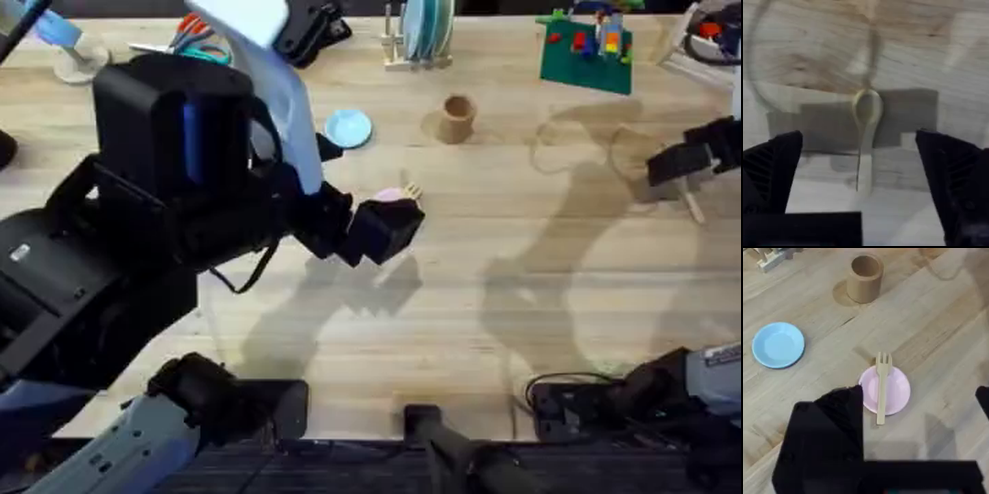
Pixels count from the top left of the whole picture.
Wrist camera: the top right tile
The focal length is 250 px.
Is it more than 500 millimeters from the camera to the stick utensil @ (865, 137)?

no

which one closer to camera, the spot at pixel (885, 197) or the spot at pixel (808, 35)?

Should be the spot at pixel (808, 35).

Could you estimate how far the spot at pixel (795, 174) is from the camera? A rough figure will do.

Estimated at 235 millimeters.

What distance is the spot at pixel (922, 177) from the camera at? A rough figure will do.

That's 249 millimeters.

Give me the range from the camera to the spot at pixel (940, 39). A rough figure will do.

About 192 millimeters from the camera.

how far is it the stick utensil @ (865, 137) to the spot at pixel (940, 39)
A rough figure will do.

99 millimeters or so.

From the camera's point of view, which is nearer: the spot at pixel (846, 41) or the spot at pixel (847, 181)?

The closer one is the spot at pixel (846, 41).

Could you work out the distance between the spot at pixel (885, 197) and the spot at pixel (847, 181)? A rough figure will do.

That's roughly 44 millimeters.

